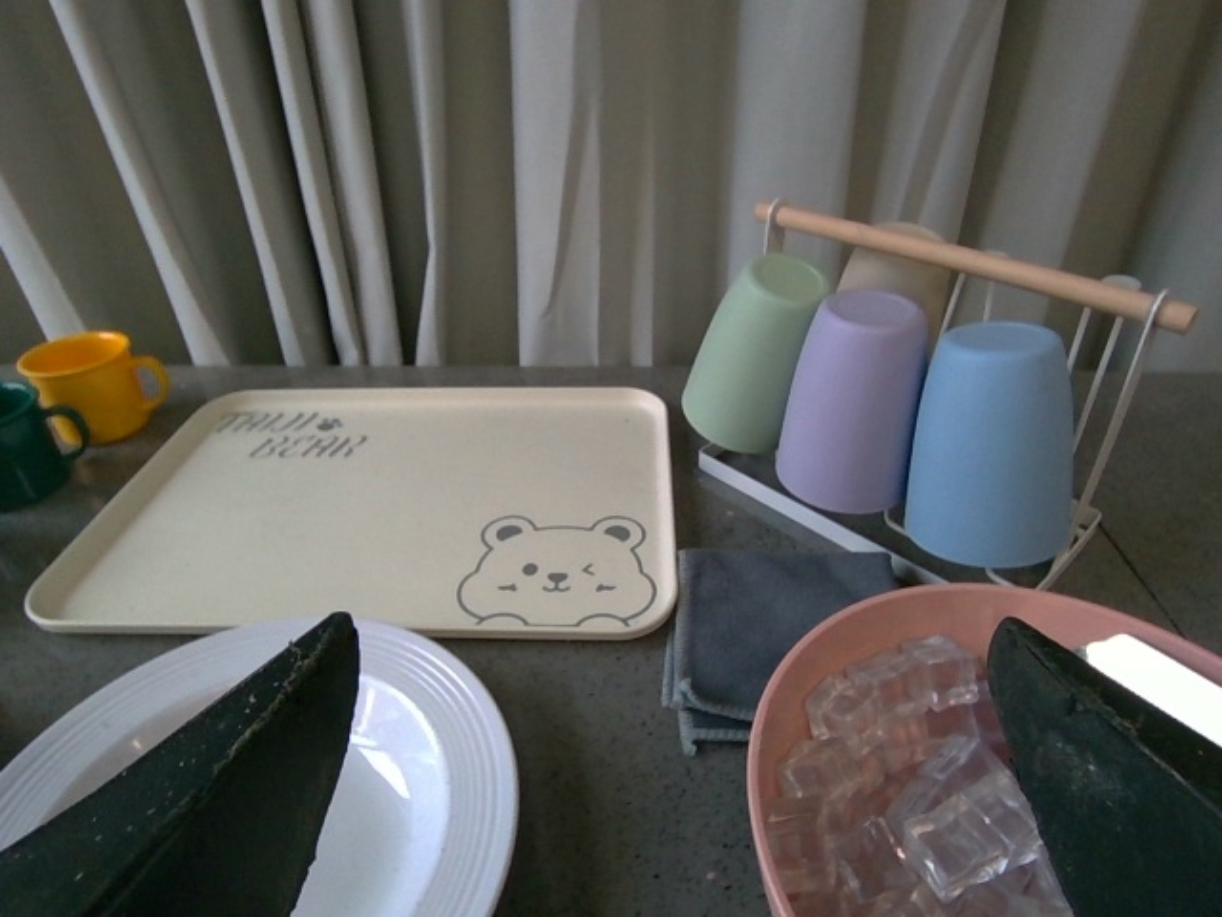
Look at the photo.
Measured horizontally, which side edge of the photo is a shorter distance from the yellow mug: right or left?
Left.
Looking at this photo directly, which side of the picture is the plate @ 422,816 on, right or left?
Left.
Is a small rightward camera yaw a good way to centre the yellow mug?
No.
